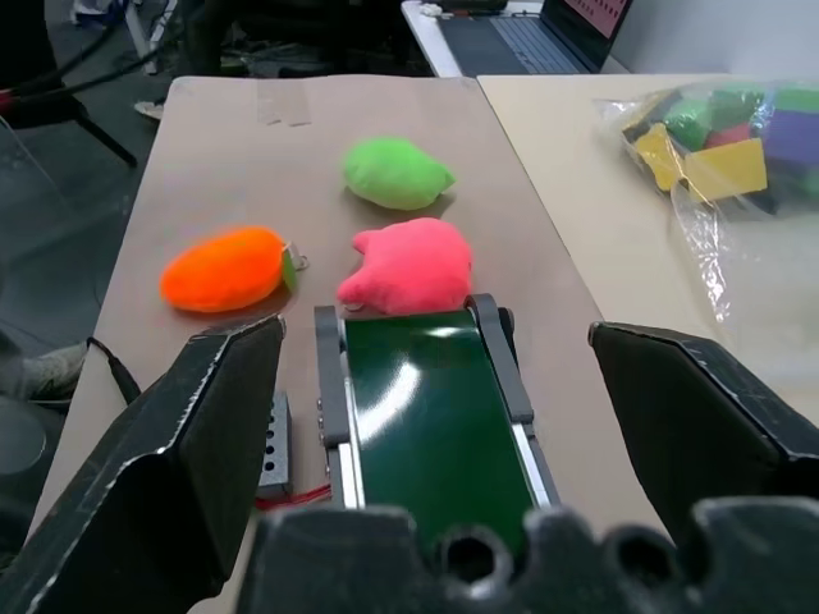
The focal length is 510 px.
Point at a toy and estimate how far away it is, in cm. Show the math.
Pixel: (416, 267)
Edges: (362, 266), (470, 266)
Span in the image = 470 − 362 = 108 px
Actual span ≈ 8.2 cm
Distance = focal length × actual span ÷ span in the image = 510 × 8.2 ÷ 108 = 38.7 cm
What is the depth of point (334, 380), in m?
0.273
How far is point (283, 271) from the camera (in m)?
0.374
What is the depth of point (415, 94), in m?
0.633
